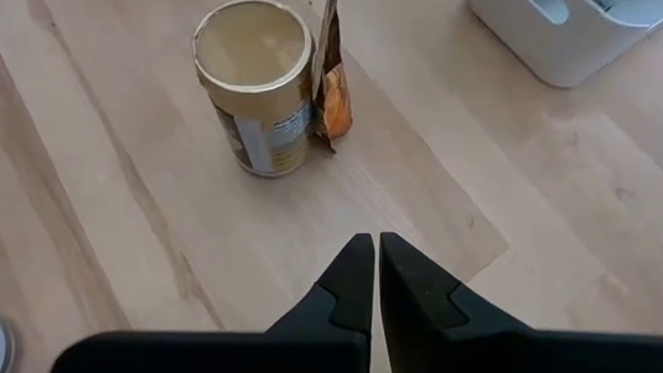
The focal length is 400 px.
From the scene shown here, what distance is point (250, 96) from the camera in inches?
7.41

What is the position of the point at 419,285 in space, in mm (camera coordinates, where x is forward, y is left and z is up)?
(73, -16, -18)

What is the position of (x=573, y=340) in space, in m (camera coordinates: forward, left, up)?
(0.035, -0.021, -0.014)

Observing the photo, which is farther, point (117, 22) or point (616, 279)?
point (117, 22)

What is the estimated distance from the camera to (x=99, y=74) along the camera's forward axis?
12.24 inches

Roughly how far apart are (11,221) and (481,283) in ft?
1.040

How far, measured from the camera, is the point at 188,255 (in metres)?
0.266

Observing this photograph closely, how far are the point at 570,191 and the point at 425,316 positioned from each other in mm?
282

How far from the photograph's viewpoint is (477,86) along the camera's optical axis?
0.321 metres

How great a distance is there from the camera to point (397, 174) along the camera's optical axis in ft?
0.959

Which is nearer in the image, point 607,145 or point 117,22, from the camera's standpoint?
point 607,145

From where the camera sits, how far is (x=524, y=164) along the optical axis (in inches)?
11.78

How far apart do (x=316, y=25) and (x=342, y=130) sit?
0.110 metres

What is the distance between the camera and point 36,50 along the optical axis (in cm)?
31.6

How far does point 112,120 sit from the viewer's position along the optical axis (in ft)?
0.976

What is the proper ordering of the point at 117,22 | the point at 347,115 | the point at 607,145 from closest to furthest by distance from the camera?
1. the point at 347,115
2. the point at 607,145
3. the point at 117,22

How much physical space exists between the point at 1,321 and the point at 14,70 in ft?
0.623

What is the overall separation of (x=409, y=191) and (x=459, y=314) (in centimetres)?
22.9

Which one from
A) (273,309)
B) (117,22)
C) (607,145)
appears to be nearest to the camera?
(273,309)

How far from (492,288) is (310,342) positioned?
0.262 m

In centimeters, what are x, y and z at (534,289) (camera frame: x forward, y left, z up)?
(26.8, -13.6, -6.9)

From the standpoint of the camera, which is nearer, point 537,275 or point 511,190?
point 537,275

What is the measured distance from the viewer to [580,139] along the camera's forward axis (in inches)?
12.14
